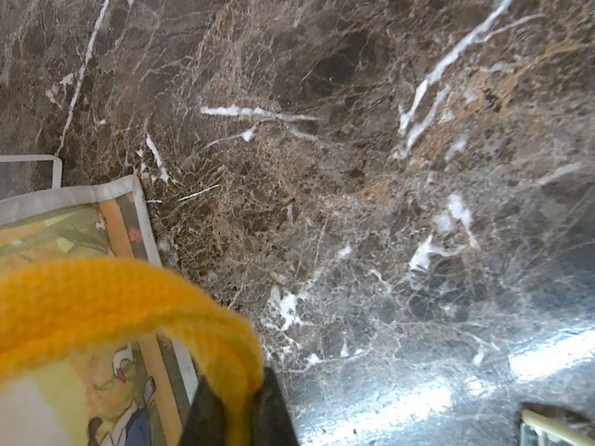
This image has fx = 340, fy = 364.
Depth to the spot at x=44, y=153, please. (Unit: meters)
0.294 m
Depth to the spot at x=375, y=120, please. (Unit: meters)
0.196 m
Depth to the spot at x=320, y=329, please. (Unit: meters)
0.232 m
